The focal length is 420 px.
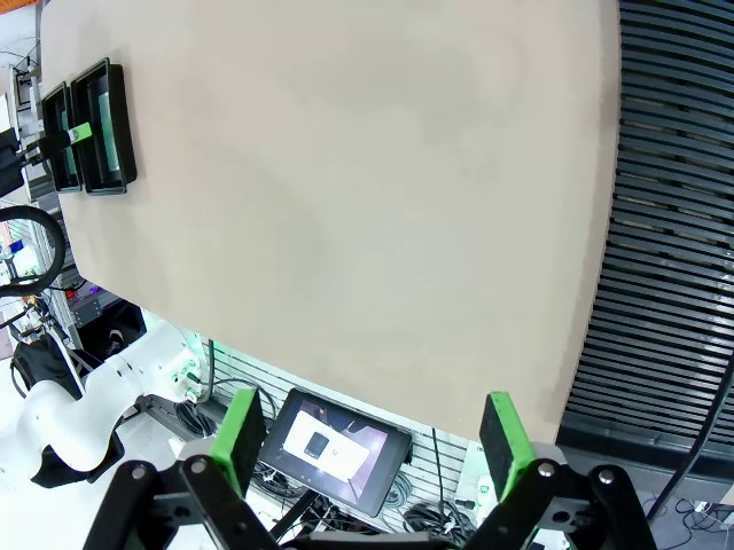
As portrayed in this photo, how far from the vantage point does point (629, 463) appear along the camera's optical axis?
0.859 feet

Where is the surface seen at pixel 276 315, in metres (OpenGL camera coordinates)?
(-0.101, -0.033, -0.457)

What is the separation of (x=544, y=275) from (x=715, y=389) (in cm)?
17.0

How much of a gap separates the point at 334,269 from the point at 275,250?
0.236ft

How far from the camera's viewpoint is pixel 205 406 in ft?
2.887

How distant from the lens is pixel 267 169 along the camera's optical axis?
37.5 cm

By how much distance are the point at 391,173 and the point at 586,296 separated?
179mm

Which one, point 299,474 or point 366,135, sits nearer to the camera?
point 366,135

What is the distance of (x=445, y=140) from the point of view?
0.930 feet

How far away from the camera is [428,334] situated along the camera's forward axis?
0.364 meters

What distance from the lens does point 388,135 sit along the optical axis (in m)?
0.304

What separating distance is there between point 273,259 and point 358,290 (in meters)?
0.102

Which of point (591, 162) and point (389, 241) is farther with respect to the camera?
point (389, 241)

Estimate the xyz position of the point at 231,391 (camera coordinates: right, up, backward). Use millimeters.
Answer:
(-297, -232, -853)

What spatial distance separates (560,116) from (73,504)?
2.853m

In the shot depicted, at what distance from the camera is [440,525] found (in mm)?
670

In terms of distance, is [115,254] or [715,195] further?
[115,254]

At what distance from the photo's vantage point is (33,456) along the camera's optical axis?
53.6 centimetres

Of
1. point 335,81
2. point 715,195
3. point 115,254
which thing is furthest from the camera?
point 115,254

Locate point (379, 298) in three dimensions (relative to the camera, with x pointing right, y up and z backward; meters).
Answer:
(0.012, -0.011, -0.376)

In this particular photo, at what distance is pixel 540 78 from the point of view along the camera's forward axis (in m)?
0.231

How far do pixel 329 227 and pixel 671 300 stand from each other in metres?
0.287

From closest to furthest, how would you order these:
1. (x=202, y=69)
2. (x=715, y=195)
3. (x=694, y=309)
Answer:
(x=715, y=195), (x=694, y=309), (x=202, y=69)
